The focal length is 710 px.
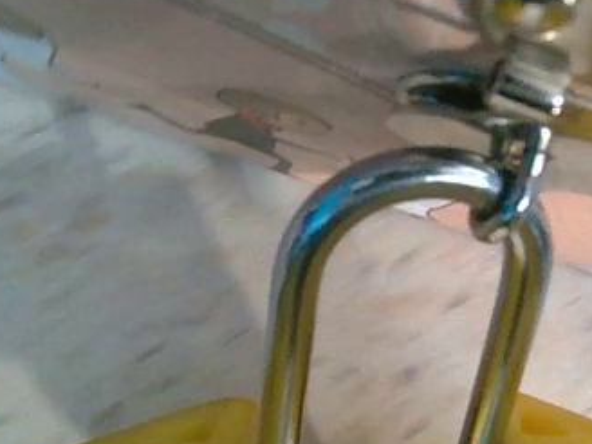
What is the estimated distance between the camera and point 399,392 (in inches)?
4.24

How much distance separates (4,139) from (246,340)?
0.153 feet

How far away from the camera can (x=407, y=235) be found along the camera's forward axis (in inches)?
4.38

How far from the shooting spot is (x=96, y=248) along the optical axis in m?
0.106

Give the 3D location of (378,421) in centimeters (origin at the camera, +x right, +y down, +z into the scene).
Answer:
(1.3, 3.0, 10.7)

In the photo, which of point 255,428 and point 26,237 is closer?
point 255,428

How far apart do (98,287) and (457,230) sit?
2.16 inches

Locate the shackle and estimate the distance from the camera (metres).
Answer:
[396,177], 0.057 metres

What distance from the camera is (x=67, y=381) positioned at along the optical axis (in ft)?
0.338

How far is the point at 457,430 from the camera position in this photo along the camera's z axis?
108 mm

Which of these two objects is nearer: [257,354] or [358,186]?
[358,186]

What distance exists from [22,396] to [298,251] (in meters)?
0.060

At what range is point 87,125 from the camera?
0.109 m

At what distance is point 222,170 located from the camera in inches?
4.32

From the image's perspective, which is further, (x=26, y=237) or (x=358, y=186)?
(x=26, y=237)

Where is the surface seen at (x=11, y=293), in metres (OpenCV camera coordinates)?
(-0.040, 0.010, 0.104)

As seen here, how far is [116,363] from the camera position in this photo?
0.342 ft

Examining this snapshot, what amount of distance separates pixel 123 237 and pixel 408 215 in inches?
1.73
